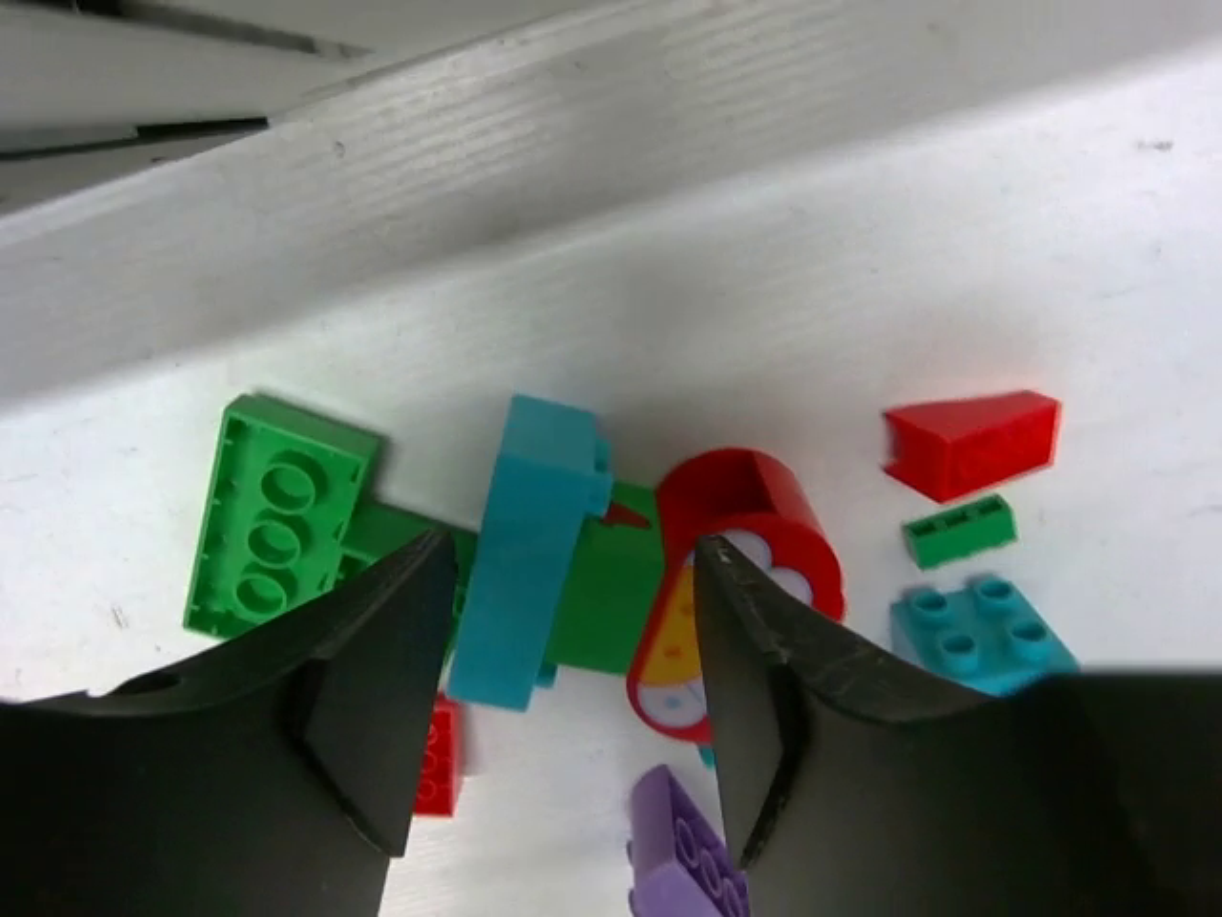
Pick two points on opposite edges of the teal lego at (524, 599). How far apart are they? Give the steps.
Real size ≈ 6.9 cm
Edges: (499, 706), (570, 407)
Size in the image = sqrt((570 - 499)^2 + (706 - 407)^2) = 307 px
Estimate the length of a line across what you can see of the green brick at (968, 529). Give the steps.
Real size ≈ 2.4 cm
Edges: (910, 549), (1010, 516)
Size in the image = sqrt((1010 - 910)^2 + (549 - 516)^2) = 105 px
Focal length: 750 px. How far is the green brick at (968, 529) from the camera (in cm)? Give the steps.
Depth = focal length * real size / size in the image = 750 * 2.4 / 105 = 17.1 cm
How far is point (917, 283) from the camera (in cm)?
15.9
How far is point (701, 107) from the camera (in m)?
0.143
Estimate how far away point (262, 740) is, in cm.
6.6
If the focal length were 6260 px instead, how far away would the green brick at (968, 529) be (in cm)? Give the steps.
Depth = focal length * real size / size in the image = 6260 * 2.4 / 105 = 143.1 cm
